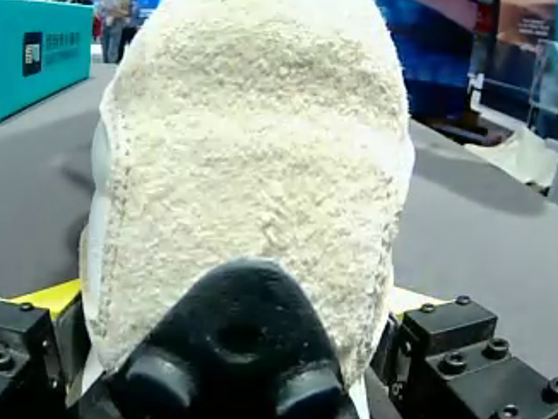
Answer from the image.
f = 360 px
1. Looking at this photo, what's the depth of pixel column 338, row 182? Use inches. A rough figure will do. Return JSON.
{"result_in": 3}
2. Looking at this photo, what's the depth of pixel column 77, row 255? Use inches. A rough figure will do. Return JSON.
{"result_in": 6}
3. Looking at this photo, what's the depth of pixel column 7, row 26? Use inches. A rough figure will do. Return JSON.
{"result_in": 11}
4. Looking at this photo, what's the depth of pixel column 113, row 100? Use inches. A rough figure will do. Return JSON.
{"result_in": 3}
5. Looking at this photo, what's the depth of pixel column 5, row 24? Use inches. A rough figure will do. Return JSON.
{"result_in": 10}
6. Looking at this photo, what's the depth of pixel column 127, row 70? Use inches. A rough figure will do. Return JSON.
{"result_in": 3}
